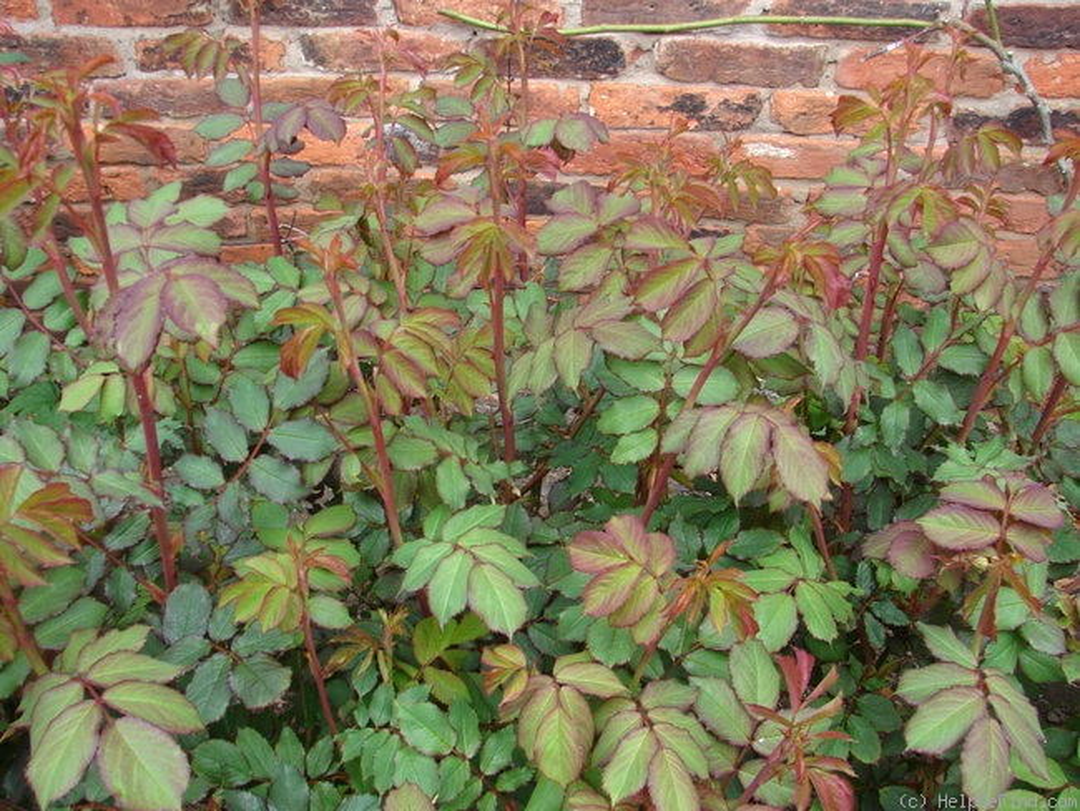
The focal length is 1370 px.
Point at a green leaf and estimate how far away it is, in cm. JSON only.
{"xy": [153, 705], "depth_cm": 90.1}
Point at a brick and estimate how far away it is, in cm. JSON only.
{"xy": [740, 62], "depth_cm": 192.2}
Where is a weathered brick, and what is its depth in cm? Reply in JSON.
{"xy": [673, 105], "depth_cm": 196.1}
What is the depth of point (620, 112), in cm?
196.1
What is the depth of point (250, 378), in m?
1.133
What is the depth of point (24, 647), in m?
0.981
